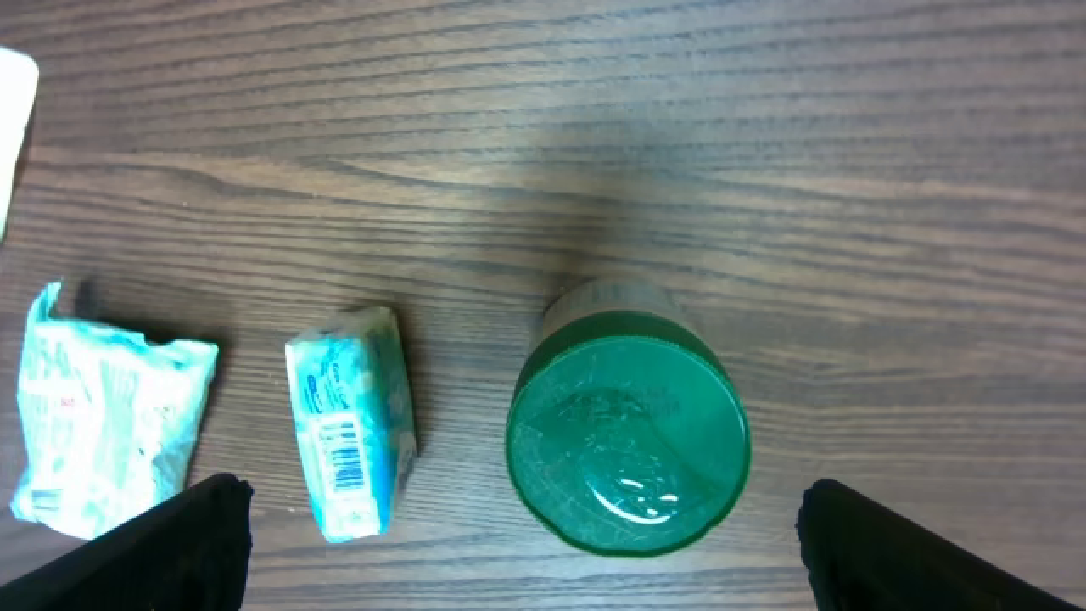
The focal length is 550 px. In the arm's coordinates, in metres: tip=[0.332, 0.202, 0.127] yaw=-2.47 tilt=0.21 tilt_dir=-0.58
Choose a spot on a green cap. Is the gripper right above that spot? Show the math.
Green cap: at (628, 433)
Going straight down, the gripper lands at: (551, 398)
Gap right in the image ≈ 0.020 m
Gap up in the image ≈ -0.007 m
Image right, in the arm's axes = (cos(yaw), sin(yaw)) = (cos(-2.47), sin(-2.47)) = (-0.783, -0.622)
Image up, in the arm's axes = (-sin(yaw), cos(yaw)) = (0.622, -0.783)
Move = gap right × image right + gap up × image up = 0.020 × (-0.783, -0.622) + (-0.007) × (0.622, -0.783) = (-0.020, -0.007) m
Target = tip + move = (0.332, 0.202) + (-0.020, -0.007) = (0.312, 0.195) m
Length of the move = √((-0.020)² + (-0.007)²) = 0.021 m
Lined up (within 0.02 m)? 0.021 ≥ 0.02, so no
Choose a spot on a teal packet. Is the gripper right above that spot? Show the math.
Teal packet: at (345, 357)
Going straight down, the gripper lands at: (551, 398)
Gap right in the image ≈ -0.071 m
Gap up in the image ≈ -0.004 m
Image right, in the arm's axes = (cos(yaw), sin(yaw)) = (cos(-2.47), sin(-2.47)) = (-0.783, -0.622)
Image up, in the arm's axes = (-sin(yaw), cos(yaw)) = (0.622, -0.783)
Move = gap right × image right + gap up × image up = -0.071 × (-0.783, -0.622) + (-0.004) × (0.622, -0.783) = (0.053, 0.047) m
Target = tip + move = (0.332, 0.202) + (0.053, 0.047) = (0.385, 0.249) m
Length of the move = √(0.053² + 0.047²) = 0.071 m
Lined up (within 0.02 m)? 0.071 ≥ 0.02, so no
